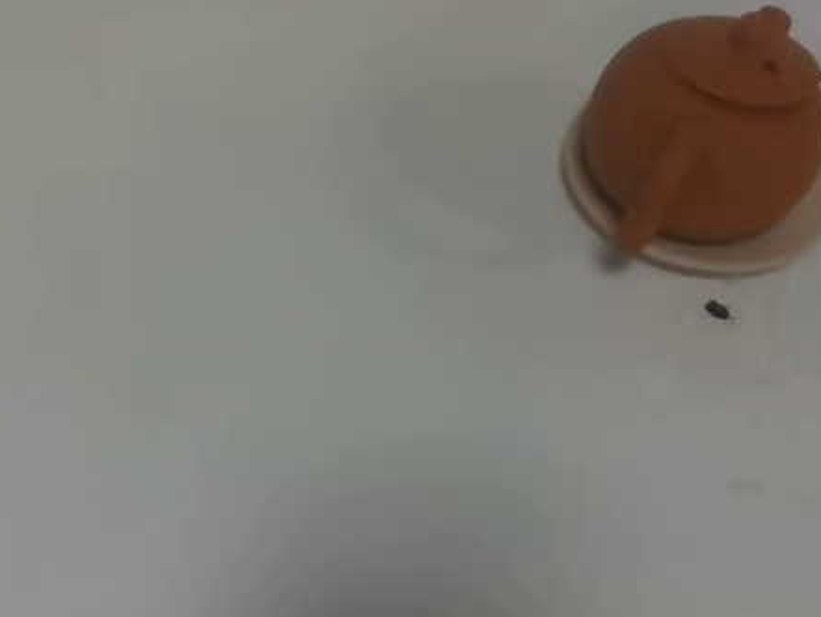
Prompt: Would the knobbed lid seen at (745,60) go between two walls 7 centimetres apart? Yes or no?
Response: yes

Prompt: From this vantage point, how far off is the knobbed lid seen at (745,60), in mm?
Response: 412 millimetres

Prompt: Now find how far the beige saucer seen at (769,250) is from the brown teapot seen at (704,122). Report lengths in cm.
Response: 7.3 centimetres

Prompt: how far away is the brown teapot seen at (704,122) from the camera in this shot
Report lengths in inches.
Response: 16.2 inches

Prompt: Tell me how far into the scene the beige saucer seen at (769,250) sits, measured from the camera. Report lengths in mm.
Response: 456 millimetres

